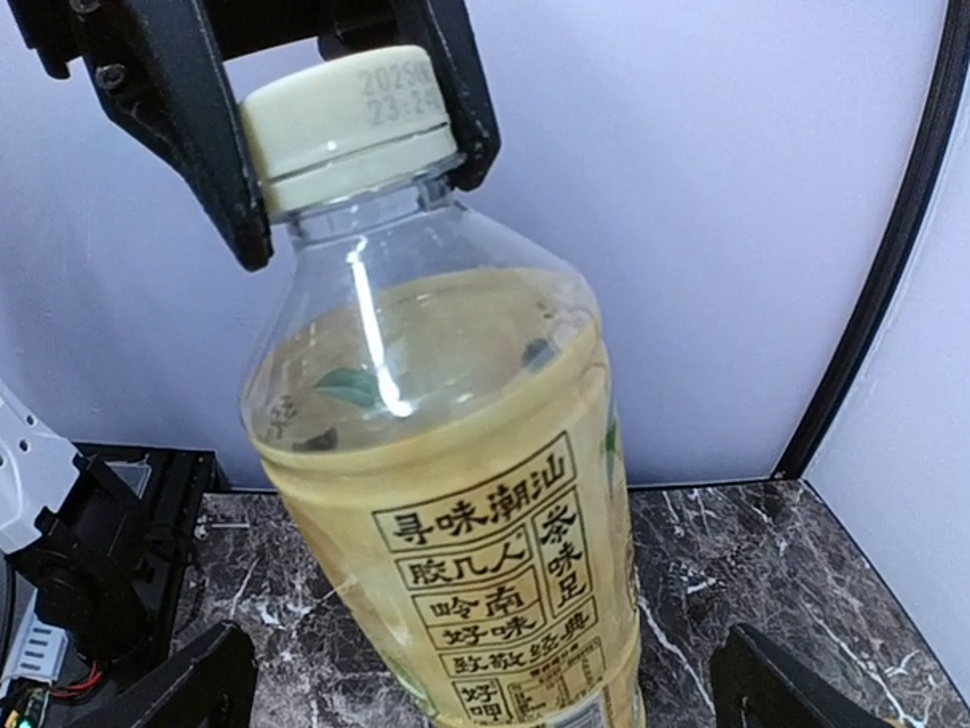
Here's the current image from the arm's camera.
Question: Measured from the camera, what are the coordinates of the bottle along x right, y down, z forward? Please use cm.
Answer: -0.6, 0.2, 6.1

